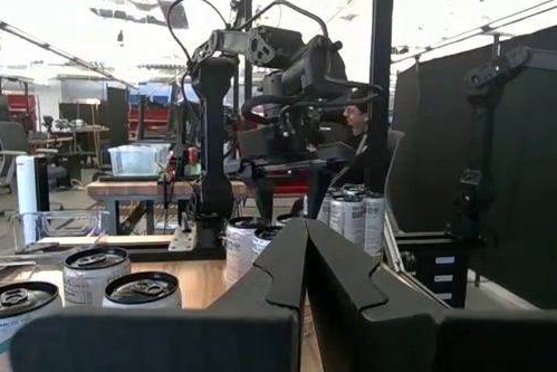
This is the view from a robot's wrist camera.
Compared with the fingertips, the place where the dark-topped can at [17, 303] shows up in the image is lower.
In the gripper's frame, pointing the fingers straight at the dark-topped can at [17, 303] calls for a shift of 188 mm left and 112 mm down.
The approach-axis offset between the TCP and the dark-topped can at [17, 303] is 103 mm.
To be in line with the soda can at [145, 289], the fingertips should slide 112 mm left.
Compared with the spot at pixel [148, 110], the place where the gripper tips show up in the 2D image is lower.
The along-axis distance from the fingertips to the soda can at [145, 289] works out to 135 mm.
